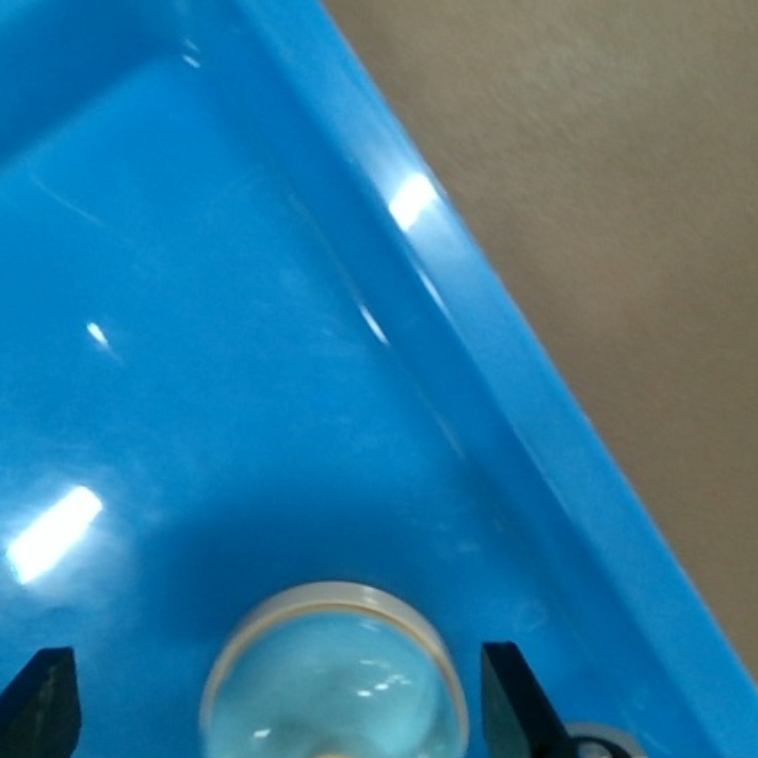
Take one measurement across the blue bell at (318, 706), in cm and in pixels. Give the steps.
Physical span ≈ 6.1 cm
Edge pixels: (201, 706), (465, 706)
Span in the image = 465 - 201 = 264 px
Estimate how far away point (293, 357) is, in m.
0.17
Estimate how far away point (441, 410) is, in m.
0.17
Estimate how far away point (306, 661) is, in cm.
14.2
